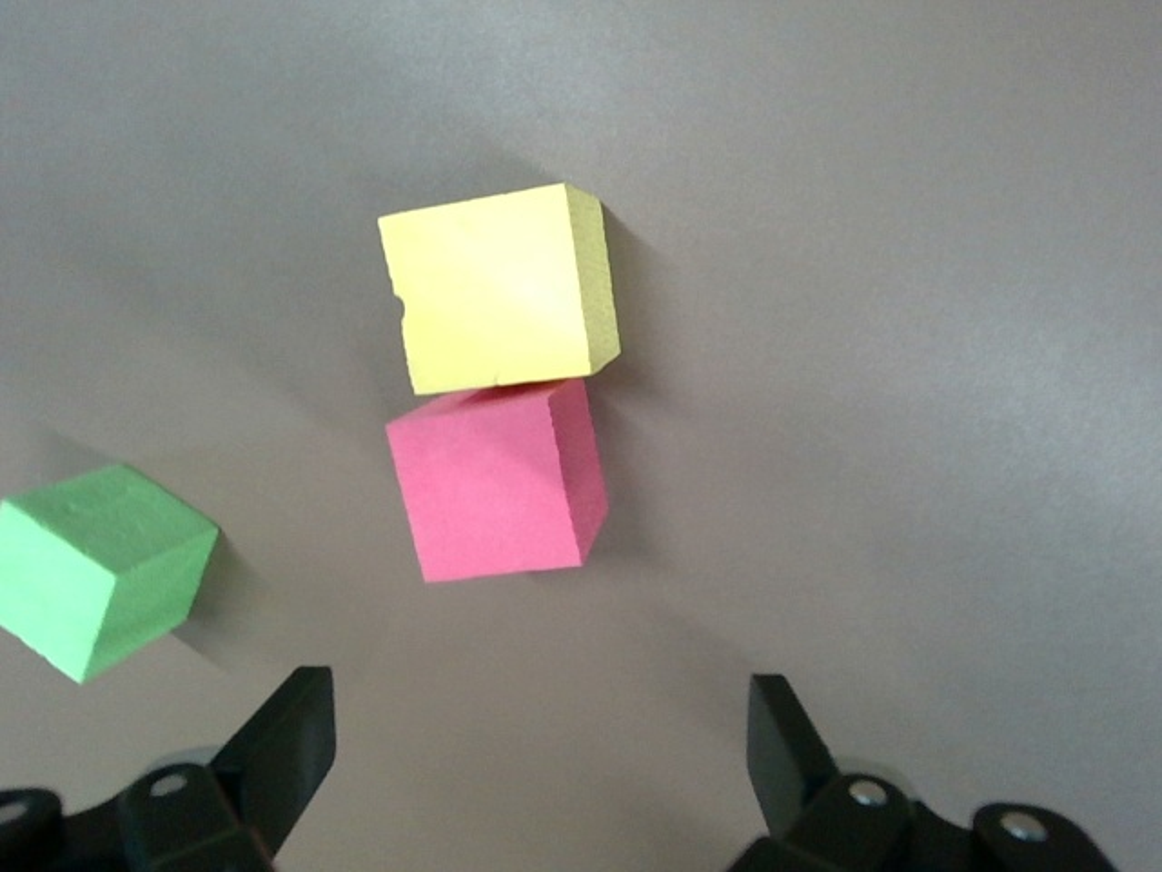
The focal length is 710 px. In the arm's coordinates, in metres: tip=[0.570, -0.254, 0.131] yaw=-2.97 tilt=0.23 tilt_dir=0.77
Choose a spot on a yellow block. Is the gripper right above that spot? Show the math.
Yellow block: at (502, 287)
Spot straight below the gripper: (624, 521)
Offset right in the image: about -0.030 m
Offset up in the image: about 0.098 m
Image right, in the arm's axes = (cos(yaw), sin(yaw)) = (cos(-2.97), sin(-2.97)) = (-0.985, -0.171)
Image up, in the arm's axes = (-sin(yaw), cos(yaw)) = (0.171, -0.985)
Move = offset right * image right + offset up * image up = -0.030 * (-0.985, -0.171) + 0.098 * (0.171, -0.985) = (0.046, -0.091) m
Target = tip + move = (0.570, -0.254) + (0.046, -0.091) = (0.616, -0.345) m
Length of the move = sqrt(0.046^2 + (-0.091)^2) = 0.102 m
Lined up (within 0.02 m)? 0.102 >= 0.02, so no
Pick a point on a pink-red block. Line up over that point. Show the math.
Pink-red block: at (494, 482)
Spot straight below the gripper: (624, 521)
Offset right in the image: about -0.036 m
Offset up in the image: about 0.034 m
Image right, in the arm's axes = (cos(yaw), sin(yaw)) = (cos(-2.97), sin(-2.97)) = (-0.985, -0.171)
Image up, in the arm's axes = (-sin(yaw), cos(yaw)) = (0.171, -0.985)
Move = offset right * image right + offset up * image up = -0.036 * (-0.985, -0.171) + 0.034 * (0.171, -0.985) = (0.041, -0.027) m
Target = tip + move = (0.570, -0.254) + (0.041, -0.027) = (0.611, -0.281) m
Length of the move = sqrt(0.041^2 + (-0.027)^2) = 0.049 m
Lined up before the move (within 0.02 m)? 0.049 >= 0.02, so no
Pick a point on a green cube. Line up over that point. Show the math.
Green cube: at (102, 564)
Spot straight below the gripper: (624, 521)
Offset right in the image: about -0.208 m
Offset up in the image: about -0.009 m
Image right, in the arm's axes = (cos(yaw), sin(yaw)) = (cos(-2.97), sin(-2.97)) = (-0.985, -0.171)
Image up, in the arm's axes = (-sin(yaw), cos(yaw)) = (0.171, -0.985)
Move = offset right * image right + offset up * image up = -0.208 * (-0.985, -0.171) + (-0.009) * (0.171, -0.985) = (0.203, 0.044) m
Target = tip + move = (0.570, -0.254) + (0.203, 0.044) = (0.773, -0.210) m
Length of the move = sqrt(0.203^2 + 0.044^2) = 0.208 m
Lined up before the move (within 0.02 m)? 0.208 >= 0.02, so no
